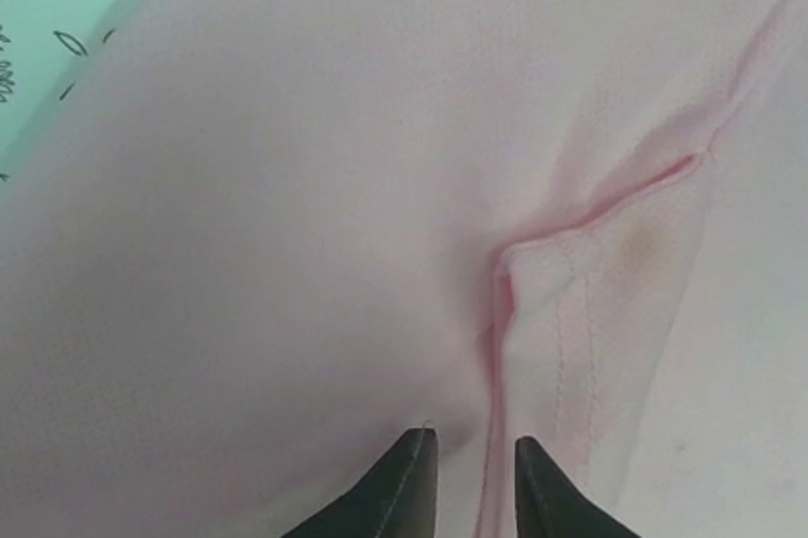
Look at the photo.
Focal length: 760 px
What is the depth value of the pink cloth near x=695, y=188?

Estimated at 163 millimeters.

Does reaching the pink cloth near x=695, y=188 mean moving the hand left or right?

right

